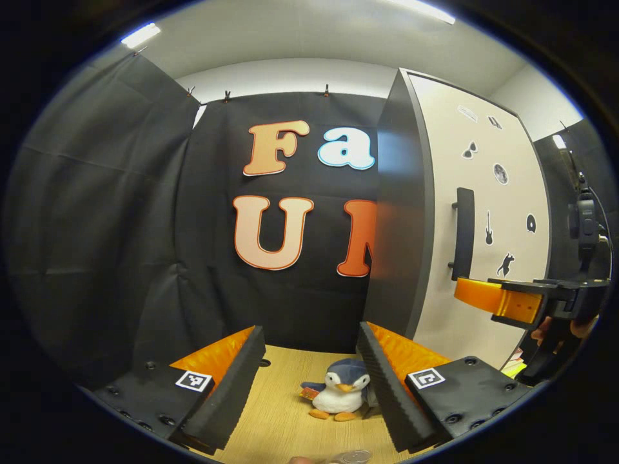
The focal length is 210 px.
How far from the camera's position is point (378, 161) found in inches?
23.57

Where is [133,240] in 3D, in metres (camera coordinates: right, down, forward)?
(-0.631, 0.029, 0.542)

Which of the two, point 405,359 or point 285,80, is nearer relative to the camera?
point 405,359

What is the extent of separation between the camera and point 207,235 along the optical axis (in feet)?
2.561

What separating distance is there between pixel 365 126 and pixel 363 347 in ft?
3.077

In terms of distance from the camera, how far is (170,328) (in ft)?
1.985

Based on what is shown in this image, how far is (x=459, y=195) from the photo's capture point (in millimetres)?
211

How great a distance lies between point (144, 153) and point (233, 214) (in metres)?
0.502

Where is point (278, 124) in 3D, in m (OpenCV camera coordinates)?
(-0.135, -0.546, 0.802)

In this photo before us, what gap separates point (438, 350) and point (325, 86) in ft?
4.102

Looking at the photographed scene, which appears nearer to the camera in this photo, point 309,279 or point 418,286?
point 418,286

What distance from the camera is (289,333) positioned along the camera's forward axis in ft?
2.319

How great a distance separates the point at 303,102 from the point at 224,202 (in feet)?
2.143

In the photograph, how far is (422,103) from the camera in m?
0.264

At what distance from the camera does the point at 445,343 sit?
235mm

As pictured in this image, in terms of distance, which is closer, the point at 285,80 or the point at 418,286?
the point at 418,286

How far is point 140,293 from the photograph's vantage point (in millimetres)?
527

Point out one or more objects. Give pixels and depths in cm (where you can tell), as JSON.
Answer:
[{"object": "cabinet", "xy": [406, 213], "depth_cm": 34.4}, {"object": "small plush penguin", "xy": [337, 394]}]
